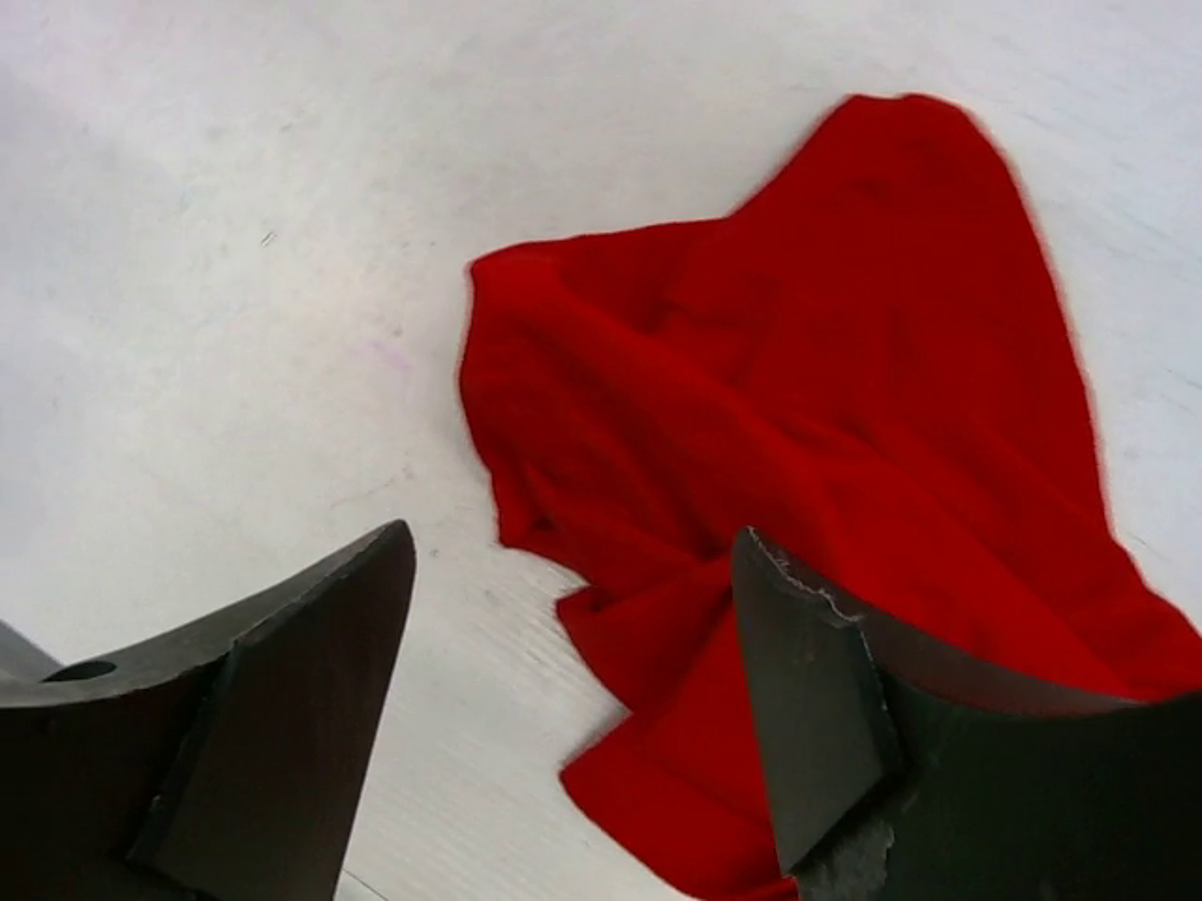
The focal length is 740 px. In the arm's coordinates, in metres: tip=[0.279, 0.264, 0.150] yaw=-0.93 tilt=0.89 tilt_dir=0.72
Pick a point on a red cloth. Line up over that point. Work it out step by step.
Red cloth: pixel (832, 366)
Going straight down, the gripper lands at: (613, 510)
Offset right in the image ≈ 0.072 m
Offset up in the image ≈ 0.048 m
Image right, in the arm's axes = (cos(yaw), sin(yaw)) = (cos(-0.93), sin(-0.93)) = (0.598, -0.802)
Image up, in the arm's axes = (-sin(yaw), cos(yaw)) = (0.802, 0.598)
Move = offset right × image right + offset up × image up = 0.072 × (0.598, -0.802) + 0.048 × (0.802, 0.598) = (0.082, -0.029) m
Goal = tip + move = (0.279, 0.264) + (0.082, -0.029) = (0.361, 0.235) m
Distance to move = √(0.082² + (-0.029)²) = 0.087 m
Lined up before the move (within 0.02 m)? 0.087 ≥ 0.02, so no
